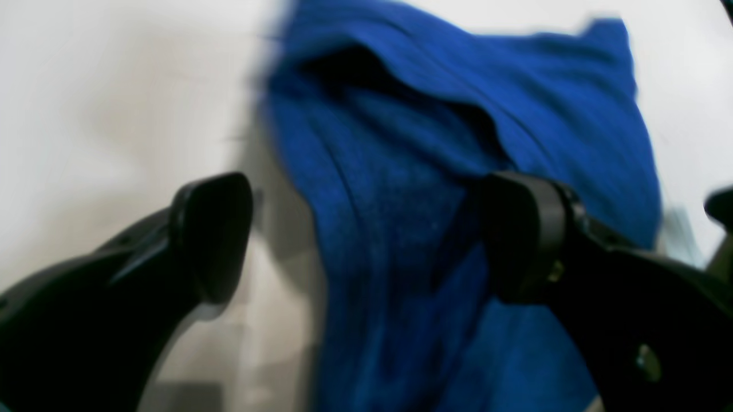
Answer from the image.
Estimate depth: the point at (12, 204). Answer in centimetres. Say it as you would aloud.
nine centimetres
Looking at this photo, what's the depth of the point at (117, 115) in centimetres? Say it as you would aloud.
eleven centimetres
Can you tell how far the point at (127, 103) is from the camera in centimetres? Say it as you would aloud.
eleven centimetres
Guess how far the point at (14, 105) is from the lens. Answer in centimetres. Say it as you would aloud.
nine centimetres
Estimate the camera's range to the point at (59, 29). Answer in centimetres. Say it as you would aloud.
ten centimetres
